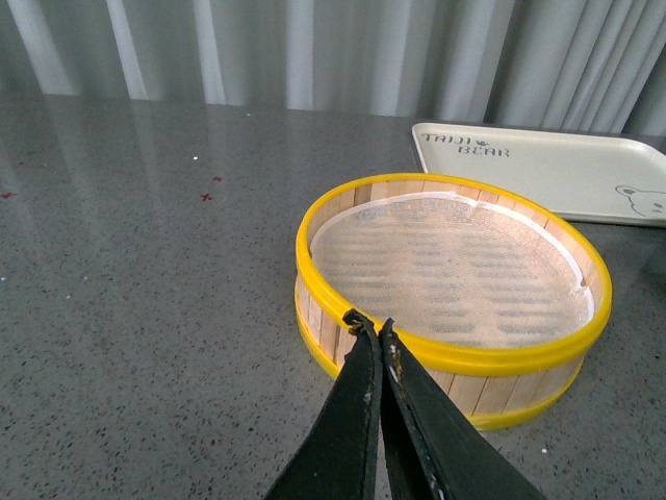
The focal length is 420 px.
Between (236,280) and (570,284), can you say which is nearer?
(570,284)

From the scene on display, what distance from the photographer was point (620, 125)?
0.726 meters

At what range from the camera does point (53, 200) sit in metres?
0.448

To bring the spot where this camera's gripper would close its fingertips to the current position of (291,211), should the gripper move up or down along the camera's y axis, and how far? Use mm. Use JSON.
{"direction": "up", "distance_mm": 69}

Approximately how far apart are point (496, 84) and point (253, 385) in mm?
678

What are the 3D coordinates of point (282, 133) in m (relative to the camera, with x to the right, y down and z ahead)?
(-0.080, -0.195, 0.661)

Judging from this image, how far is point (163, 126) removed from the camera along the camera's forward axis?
2.170ft

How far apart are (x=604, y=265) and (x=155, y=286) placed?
0.338 m

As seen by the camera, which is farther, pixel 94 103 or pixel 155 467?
pixel 94 103

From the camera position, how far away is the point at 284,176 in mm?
526

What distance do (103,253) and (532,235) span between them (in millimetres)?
379

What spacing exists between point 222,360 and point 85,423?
8.4cm

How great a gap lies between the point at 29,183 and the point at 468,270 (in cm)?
49.1

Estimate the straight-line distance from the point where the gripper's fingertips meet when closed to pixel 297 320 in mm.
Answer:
217

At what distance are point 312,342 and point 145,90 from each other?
0.659m

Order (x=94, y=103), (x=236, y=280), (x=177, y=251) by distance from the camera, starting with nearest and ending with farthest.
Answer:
(x=236, y=280)
(x=177, y=251)
(x=94, y=103)

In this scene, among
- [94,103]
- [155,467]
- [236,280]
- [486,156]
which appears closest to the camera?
[155,467]

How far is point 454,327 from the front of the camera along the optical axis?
279 millimetres

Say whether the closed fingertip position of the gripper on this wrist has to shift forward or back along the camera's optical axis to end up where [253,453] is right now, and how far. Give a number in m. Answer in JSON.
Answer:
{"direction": "forward", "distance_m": 0.127}

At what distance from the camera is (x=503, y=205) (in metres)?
0.370

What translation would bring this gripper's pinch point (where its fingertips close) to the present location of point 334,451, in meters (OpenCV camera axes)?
(-0.009, 0.008, -0.040)

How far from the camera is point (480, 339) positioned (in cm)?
27.1

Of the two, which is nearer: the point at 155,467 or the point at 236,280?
the point at 155,467

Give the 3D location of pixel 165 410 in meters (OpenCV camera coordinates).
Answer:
(-0.100, 0.092, 0.247)

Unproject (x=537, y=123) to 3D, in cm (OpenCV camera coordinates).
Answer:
(36.1, -23.4, 72.8)

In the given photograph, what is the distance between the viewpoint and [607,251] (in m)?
0.424

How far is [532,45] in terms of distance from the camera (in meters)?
0.660
